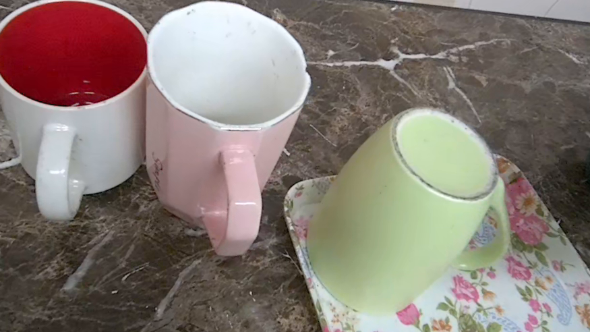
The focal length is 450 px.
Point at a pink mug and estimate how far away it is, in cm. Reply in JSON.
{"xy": [224, 61], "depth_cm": 26.4}
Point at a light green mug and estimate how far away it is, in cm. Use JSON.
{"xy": [418, 187], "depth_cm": 21.5}
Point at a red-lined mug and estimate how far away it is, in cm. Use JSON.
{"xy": [67, 46], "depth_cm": 28.6}
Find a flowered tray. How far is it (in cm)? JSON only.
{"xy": [508, 324], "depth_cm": 30.0}
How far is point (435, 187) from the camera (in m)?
0.214
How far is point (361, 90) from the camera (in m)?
0.410
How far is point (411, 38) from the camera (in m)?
0.474
